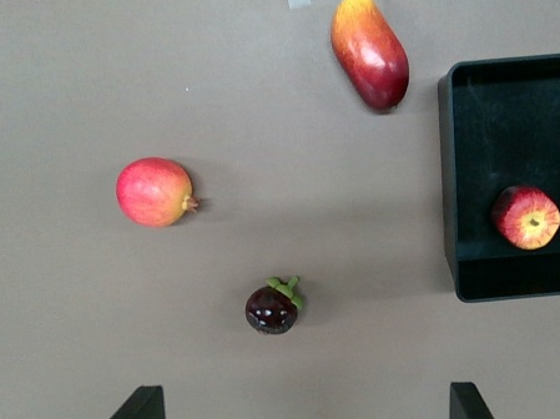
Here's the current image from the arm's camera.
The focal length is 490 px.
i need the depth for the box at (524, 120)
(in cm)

55.5 cm

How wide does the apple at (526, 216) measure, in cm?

7.2 cm

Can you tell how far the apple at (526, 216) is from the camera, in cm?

52.0 cm

